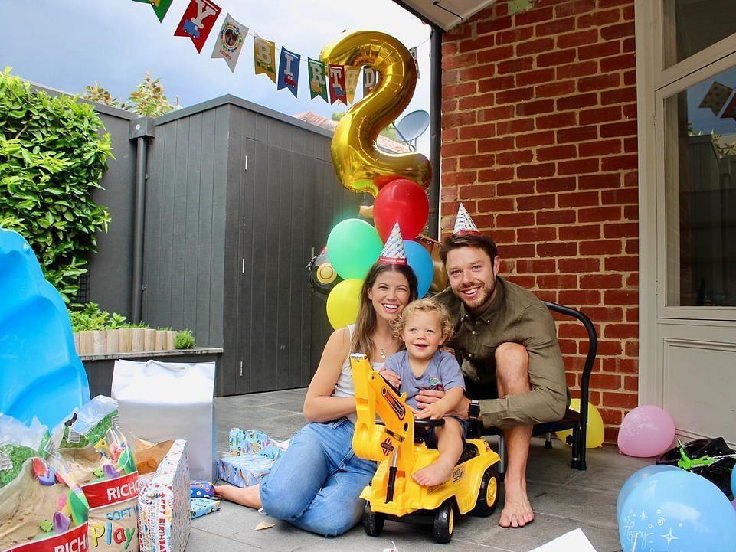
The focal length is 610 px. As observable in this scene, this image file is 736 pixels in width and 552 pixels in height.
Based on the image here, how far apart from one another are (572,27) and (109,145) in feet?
14.7

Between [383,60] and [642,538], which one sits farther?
[383,60]

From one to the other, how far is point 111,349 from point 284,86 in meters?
2.39

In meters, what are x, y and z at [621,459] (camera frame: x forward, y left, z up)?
(3.10, -1.30, -0.94)

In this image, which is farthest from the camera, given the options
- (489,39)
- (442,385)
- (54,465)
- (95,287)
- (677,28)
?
(95,287)

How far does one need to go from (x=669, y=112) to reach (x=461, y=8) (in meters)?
1.45

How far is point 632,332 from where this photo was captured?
135 inches

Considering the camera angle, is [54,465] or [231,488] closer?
[54,465]

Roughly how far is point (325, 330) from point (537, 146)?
3.53 m

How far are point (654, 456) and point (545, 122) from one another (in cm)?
201

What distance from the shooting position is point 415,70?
141 inches

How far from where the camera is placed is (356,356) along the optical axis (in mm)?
1780

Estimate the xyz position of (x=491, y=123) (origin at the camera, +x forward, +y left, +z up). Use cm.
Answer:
(391, -79, 98)

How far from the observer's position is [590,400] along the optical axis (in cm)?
354

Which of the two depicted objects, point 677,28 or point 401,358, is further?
point 677,28

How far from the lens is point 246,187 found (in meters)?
5.79

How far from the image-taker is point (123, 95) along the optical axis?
495 inches

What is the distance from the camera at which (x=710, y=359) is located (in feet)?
9.95

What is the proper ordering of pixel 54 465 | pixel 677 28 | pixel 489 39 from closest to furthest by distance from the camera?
pixel 54 465
pixel 677 28
pixel 489 39

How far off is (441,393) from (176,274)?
4516 millimetres

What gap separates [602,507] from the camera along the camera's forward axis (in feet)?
7.55

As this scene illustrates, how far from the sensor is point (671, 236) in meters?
3.34

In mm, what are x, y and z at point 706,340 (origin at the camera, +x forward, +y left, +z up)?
(3049, -1703, -324)
